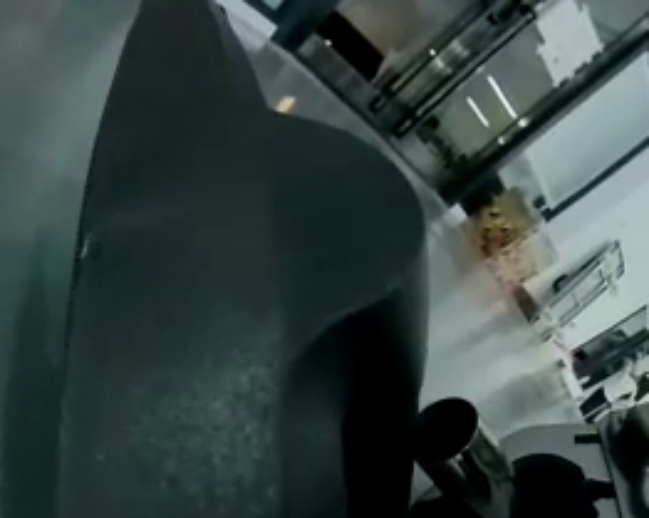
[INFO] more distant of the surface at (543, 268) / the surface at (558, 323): the surface at (558, 323)
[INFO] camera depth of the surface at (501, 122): 9 ft
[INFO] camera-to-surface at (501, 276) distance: 10 ft
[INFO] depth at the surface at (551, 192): 11 ft
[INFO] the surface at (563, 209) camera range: 11 ft
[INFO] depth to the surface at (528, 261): 10 ft
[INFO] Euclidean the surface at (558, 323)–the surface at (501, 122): 7 ft
